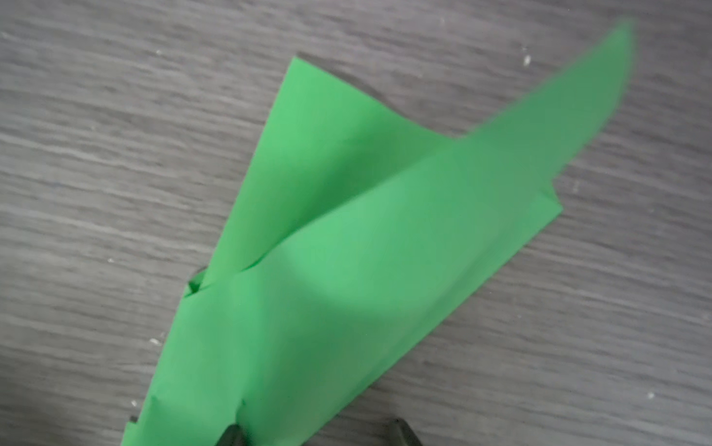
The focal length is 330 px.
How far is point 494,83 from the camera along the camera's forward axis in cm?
8.7

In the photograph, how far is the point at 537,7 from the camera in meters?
0.086

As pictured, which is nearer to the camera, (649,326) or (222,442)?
(222,442)

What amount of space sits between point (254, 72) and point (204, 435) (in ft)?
0.307

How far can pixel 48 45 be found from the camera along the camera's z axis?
76mm

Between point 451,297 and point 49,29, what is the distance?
0.119 meters

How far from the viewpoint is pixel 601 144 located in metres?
0.090

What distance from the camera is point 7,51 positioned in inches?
2.97

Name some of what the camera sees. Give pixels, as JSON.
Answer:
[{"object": "half-folded paper plane", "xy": [330, 256]}]

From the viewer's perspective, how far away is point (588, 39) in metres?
0.088

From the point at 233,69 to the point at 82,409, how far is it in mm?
100

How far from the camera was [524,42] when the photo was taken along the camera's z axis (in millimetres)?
86

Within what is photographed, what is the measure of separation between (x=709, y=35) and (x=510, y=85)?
0.153ft

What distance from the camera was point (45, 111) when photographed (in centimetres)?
7.7

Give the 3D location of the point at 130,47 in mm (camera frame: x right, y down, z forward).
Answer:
(-55, -40, 78)

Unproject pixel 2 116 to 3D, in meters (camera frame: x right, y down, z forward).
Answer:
(-0.090, -0.026, 0.076)

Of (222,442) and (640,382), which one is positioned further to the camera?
(640,382)
